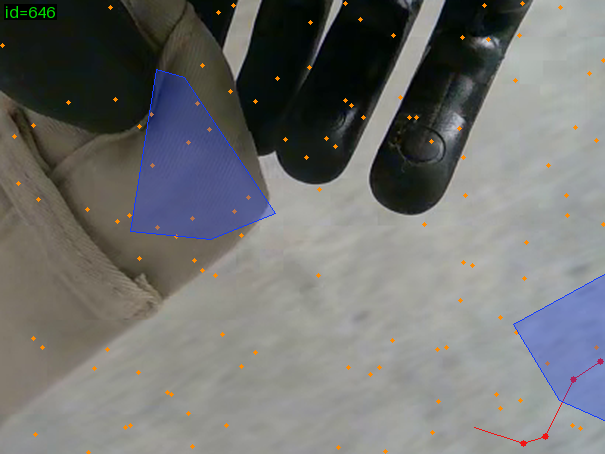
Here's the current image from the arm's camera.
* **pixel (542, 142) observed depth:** 69.6 centimeters.
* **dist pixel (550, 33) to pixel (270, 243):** 43.7 centimeters.
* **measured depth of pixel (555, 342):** 66.1 centimeters.
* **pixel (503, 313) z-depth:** 65.0 centimeters.
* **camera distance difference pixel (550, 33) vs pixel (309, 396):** 14.2 centimeters.
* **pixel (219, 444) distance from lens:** 55.9 centimeters.
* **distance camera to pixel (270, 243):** 59.6 centimeters.
